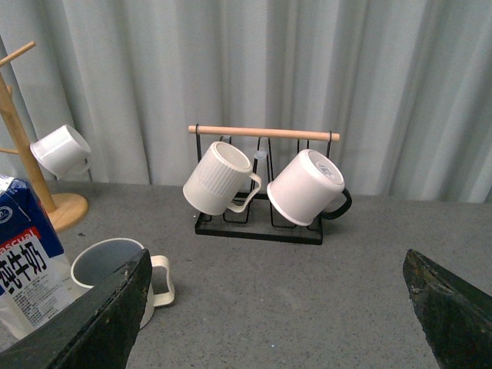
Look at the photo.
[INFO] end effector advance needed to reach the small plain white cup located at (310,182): 12 inches
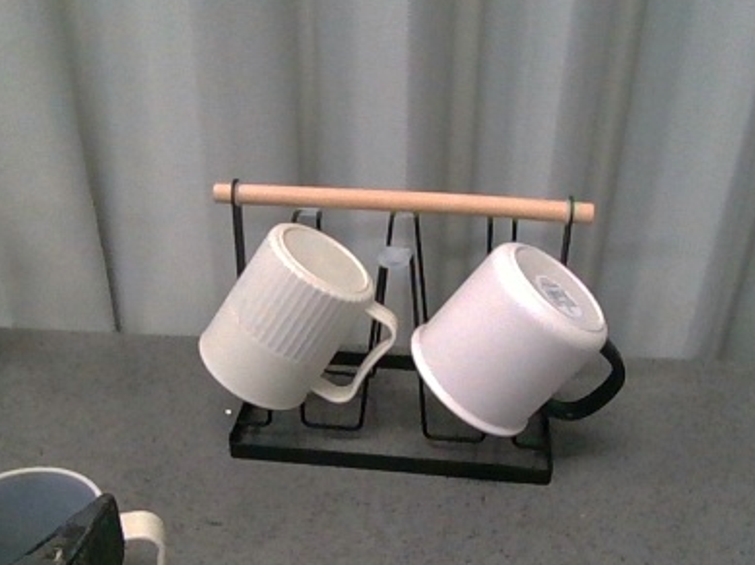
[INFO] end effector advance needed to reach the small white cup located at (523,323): 12 inches
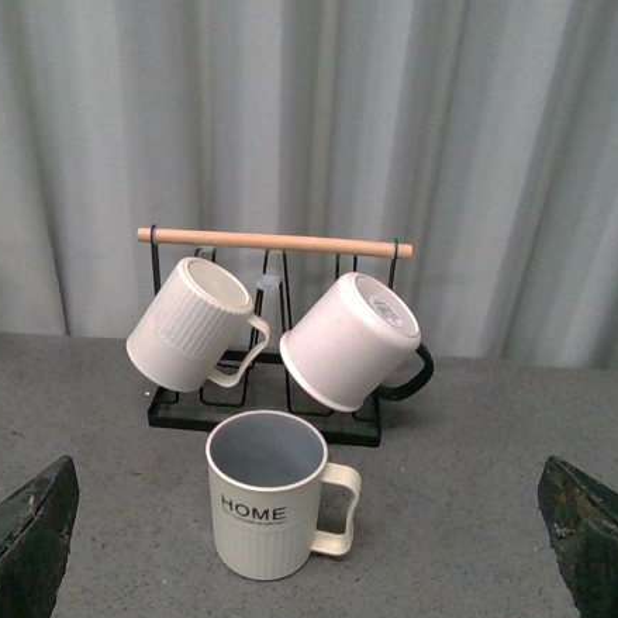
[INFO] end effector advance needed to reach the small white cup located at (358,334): 12 inches
